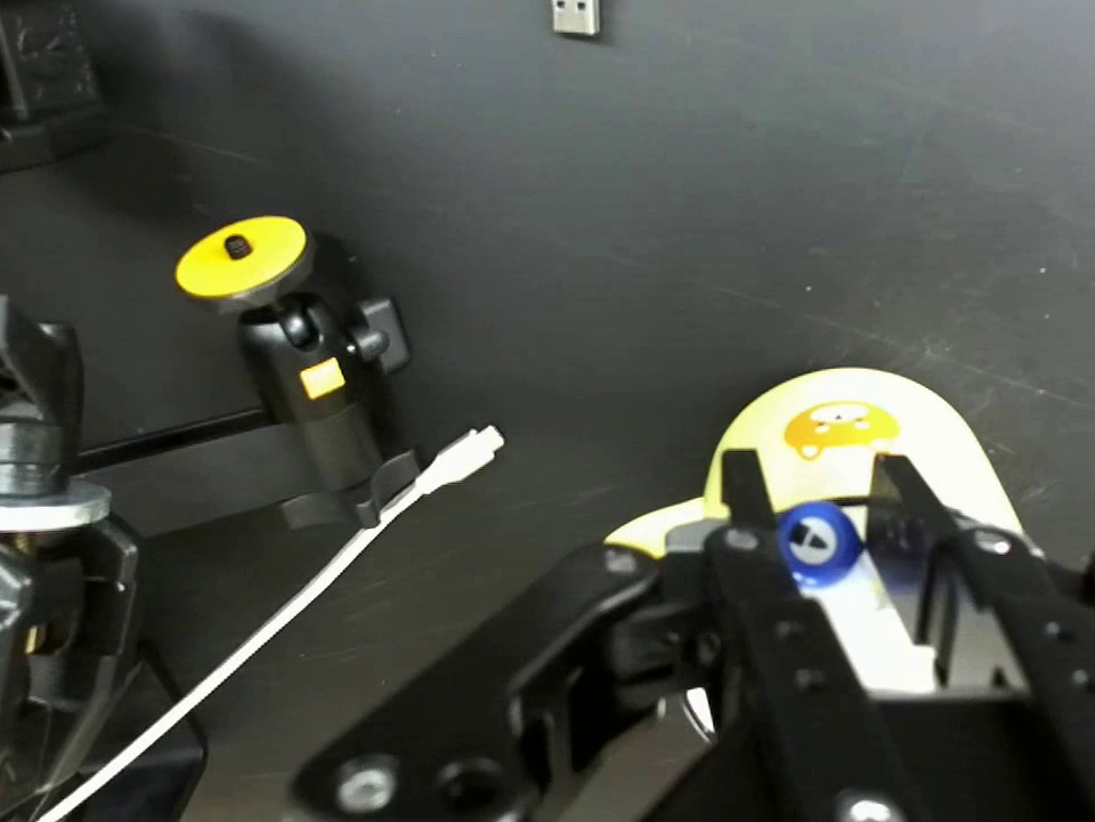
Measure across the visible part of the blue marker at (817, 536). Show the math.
True size ≈ 1.7 cm
Endpoints: (803, 505), (838, 583)
Size in the image = √((838 - 803)² + (583 - 505)²) = 85 px
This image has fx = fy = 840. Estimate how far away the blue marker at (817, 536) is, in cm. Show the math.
Distance = focal length · true size / size in the image = 840 · 1.7 / 85 = 16.8 cm
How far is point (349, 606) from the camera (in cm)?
32.7
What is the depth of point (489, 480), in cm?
29.2
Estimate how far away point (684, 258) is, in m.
0.247
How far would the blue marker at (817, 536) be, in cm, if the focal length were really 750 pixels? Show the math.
Distance = focal length · true size / size in the image = 750 · 1.7 / 85 = 15.0 cm
